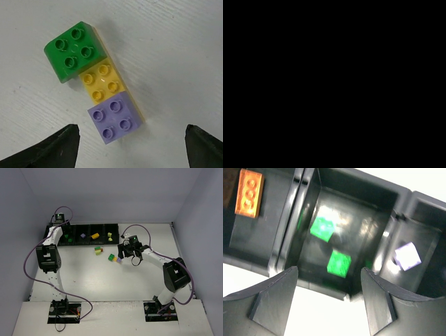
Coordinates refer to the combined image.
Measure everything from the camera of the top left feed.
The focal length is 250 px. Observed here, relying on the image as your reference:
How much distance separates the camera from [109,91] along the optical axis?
0.700 feet

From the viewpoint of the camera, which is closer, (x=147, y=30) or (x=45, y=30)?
(x=147, y=30)

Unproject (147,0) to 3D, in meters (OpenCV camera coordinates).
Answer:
(0.031, -0.070, 0.210)

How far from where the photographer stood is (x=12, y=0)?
24.6 centimetres

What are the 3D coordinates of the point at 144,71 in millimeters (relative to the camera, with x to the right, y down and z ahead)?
(29, -11, 214)

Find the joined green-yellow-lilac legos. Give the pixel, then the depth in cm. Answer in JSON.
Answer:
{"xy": [97, 80], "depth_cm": 21.7}

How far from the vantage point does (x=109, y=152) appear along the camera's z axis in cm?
22.6

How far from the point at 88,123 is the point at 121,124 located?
0.157 ft

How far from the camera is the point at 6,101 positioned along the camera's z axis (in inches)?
9.98

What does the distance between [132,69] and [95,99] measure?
4.1cm

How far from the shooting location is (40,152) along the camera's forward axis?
101 millimetres

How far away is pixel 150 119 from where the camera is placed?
214mm

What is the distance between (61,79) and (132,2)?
0.089m

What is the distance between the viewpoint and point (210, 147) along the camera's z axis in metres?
0.099

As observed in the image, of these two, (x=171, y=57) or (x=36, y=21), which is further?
(x=36, y=21)

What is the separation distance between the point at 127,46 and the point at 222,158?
146 mm

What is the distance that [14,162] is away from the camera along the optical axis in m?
0.091
